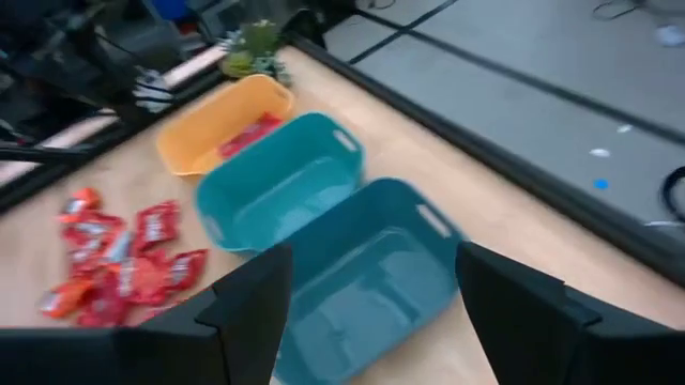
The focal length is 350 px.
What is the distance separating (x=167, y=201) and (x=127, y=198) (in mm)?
104

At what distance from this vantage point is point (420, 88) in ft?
6.36

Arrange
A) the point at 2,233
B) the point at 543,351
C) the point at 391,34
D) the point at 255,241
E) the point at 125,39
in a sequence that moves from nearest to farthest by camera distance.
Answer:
the point at 543,351
the point at 255,241
the point at 2,233
the point at 391,34
the point at 125,39

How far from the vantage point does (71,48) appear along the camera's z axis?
1.315 ft

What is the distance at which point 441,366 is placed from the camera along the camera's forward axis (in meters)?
0.32

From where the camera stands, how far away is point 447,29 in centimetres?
225.5

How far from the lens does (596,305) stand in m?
0.07

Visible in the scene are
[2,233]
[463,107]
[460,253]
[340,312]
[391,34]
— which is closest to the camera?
[460,253]

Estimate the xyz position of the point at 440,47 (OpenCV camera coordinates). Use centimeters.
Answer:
(59.8, -91.5, 214.0)

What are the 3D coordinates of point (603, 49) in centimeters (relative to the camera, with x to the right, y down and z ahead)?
(133.3, -74.8, 176.3)

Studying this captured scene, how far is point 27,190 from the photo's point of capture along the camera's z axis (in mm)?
654

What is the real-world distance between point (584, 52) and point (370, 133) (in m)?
1.85

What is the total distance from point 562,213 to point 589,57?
6.070ft

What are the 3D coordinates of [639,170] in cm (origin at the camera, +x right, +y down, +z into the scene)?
(111.7, -9.2, 129.6)

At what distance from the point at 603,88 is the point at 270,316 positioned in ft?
6.62

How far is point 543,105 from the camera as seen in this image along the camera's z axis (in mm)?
1629

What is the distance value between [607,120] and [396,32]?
144.7 centimetres

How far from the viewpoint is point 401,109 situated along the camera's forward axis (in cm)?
54.8

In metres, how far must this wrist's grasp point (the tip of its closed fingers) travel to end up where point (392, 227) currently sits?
0.31

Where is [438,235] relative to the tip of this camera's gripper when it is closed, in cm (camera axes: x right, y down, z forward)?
(8.5, 2.3, 24.3)

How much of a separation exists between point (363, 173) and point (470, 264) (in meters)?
0.32

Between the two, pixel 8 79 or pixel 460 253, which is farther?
pixel 8 79

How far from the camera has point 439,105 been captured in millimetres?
1806

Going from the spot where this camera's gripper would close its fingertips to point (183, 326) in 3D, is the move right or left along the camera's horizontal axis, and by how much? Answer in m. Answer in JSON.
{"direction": "left", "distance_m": 0.037}

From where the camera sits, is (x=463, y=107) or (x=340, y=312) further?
(x=463, y=107)

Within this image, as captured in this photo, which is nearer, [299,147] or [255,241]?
[255,241]

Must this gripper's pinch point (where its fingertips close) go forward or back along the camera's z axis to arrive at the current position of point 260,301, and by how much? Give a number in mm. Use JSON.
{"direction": "back", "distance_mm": 33}
